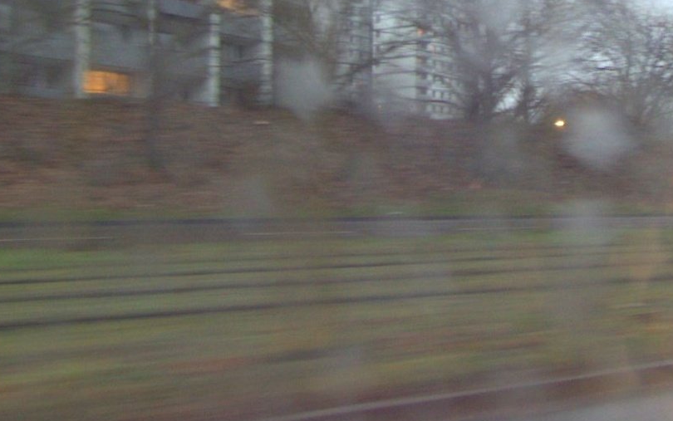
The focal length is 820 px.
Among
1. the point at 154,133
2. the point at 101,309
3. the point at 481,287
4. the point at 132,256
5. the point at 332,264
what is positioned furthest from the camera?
the point at 154,133

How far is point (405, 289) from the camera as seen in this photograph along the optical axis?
8.97 meters

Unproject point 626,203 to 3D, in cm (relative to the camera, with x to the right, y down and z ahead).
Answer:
(1118, -23, 3047)

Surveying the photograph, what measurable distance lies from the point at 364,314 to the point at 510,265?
4.30 meters

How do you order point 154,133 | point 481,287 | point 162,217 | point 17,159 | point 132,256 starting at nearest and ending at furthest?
1. point 481,287
2. point 132,256
3. point 162,217
4. point 17,159
5. point 154,133

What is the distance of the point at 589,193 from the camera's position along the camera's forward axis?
31377mm

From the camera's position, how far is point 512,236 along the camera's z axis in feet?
54.5

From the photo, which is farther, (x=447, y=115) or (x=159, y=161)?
(x=447, y=115)

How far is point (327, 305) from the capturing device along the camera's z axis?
7858mm

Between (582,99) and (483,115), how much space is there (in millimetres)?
6617

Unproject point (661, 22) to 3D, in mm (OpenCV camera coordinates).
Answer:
(18343, -10178, 44163)

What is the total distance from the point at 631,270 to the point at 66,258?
8149 mm

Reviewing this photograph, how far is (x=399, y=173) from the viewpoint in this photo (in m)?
29.1

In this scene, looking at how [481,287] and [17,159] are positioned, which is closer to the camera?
[481,287]

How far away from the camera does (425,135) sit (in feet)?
107

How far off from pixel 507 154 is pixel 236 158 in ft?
38.5

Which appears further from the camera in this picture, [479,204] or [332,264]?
[479,204]

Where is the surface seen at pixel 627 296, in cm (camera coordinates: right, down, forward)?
(313, 89, 855)

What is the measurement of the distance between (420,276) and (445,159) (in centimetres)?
2129

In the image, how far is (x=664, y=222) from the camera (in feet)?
67.7

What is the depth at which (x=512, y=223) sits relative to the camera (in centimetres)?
1863

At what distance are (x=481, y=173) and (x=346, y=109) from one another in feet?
20.3

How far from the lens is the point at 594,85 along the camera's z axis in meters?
41.1
